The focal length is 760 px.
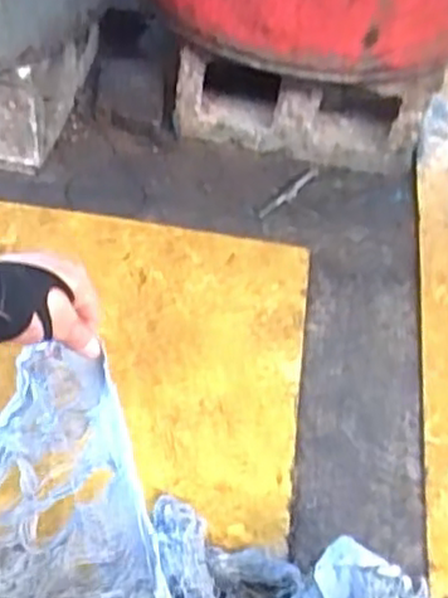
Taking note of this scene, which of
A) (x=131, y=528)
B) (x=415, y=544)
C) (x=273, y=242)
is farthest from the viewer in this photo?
(x=273, y=242)

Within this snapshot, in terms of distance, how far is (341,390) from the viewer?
96.0cm

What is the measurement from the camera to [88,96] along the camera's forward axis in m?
1.28

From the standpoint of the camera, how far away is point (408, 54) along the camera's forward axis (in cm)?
108.7

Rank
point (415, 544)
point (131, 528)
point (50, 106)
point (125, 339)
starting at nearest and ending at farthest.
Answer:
point (131, 528) → point (415, 544) → point (125, 339) → point (50, 106)

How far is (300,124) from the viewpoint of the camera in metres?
1.21

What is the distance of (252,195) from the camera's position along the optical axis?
1180 millimetres

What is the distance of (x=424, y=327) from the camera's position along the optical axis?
1.04 metres

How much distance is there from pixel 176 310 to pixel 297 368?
178 mm

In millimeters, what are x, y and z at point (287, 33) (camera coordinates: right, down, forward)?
(82, -358, 1069)

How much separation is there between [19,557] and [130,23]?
1071 millimetres

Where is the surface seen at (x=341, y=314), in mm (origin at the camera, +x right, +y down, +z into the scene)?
(154, 21, 1045)

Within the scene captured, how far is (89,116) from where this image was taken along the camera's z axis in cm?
124.8

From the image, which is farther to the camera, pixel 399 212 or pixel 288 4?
pixel 399 212

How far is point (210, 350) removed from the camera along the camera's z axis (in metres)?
0.98

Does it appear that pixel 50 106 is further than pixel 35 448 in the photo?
Yes

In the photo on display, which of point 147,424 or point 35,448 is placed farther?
point 147,424

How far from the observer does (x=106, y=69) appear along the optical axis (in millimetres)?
1303

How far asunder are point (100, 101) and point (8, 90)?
21.4cm

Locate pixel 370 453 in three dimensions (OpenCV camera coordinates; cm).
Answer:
(16.9, 18.2, 91.0)

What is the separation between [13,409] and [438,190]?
836mm

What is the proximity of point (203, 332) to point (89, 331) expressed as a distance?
44.0 centimetres

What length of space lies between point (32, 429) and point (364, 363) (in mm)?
526
